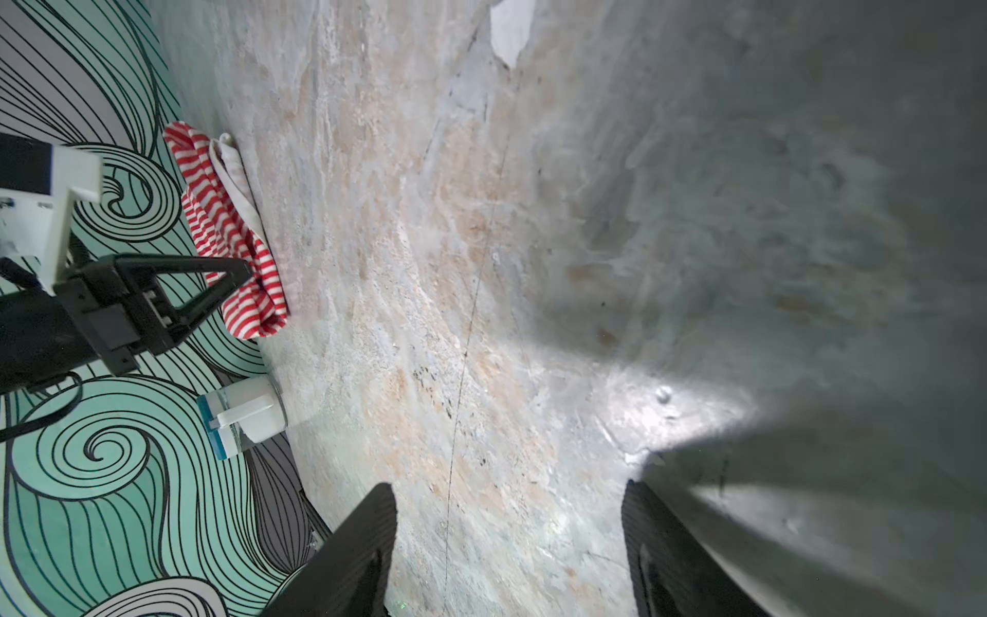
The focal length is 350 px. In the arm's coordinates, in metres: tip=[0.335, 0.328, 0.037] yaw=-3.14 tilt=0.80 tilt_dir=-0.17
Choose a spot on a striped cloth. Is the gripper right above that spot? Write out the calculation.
Striped cloth: at (255, 309)
Where the gripper would land: (565, 445)
Gap right in the image: about -0.327 m
Gap up in the image: about -0.033 m (measured in the arm's xy plane; from this camera angle, the point appears above the landing spot)
Image right, in the arm's axes = (cos(yaw), sin(yaw)) = (cos(-3.14), sin(-3.14)) = (-1.000, -0.002)
Image up, in the arm's axes = (-sin(yaw), cos(yaw)) = (0.002, -1.000)
Move = gap right * image right + gap up * image up = -0.327 * (-1.000, -0.002) + (-0.033) * (0.002, -1.000) = (0.327, 0.034) m
Target = tip + move = (0.335, 0.328) + (0.327, 0.034) = (0.662, 0.362) m
Distance to move = sqrt(0.327^2 + 0.034^2) = 0.329 m
Lined up (within 0.02 m)? 0.329 >= 0.02, so no
